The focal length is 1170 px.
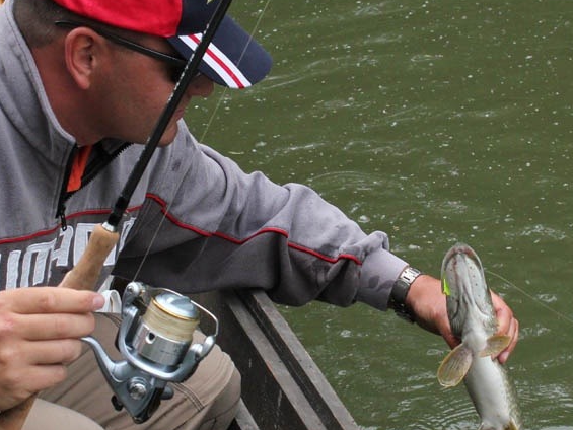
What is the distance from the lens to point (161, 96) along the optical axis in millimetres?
2485

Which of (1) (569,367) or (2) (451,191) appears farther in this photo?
(2) (451,191)

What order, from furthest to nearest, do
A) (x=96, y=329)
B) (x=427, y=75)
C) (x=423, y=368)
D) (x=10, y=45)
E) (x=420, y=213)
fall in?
(x=427, y=75) > (x=420, y=213) > (x=423, y=368) > (x=96, y=329) > (x=10, y=45)

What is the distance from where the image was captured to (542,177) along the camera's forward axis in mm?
6073

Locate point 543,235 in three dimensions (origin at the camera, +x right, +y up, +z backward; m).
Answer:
(1.22, -0.10, -5.67)

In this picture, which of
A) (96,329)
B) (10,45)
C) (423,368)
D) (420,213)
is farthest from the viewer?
(420,213)

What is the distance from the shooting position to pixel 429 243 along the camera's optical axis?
561cm

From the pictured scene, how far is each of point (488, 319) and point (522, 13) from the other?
203 inches

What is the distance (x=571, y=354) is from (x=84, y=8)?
3226mm

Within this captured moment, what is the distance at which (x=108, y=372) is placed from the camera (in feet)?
7.24

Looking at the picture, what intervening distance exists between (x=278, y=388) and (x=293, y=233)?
0.45 m

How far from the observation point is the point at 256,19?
802 cm

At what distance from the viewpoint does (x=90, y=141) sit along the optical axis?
2591mm

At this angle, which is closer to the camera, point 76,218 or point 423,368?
point 76,218

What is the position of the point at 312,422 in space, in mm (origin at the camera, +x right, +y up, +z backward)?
(64, -506, -2873)

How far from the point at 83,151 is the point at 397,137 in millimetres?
4031

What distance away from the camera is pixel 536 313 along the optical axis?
5199 mm

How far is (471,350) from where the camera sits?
2.98 metres

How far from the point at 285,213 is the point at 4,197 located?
0.94 m

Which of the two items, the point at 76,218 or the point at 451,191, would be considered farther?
the point at 451,191

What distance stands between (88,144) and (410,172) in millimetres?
3710

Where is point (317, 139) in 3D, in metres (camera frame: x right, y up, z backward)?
(0.17, 0.42, -6.53)

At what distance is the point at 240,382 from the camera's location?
3.05m
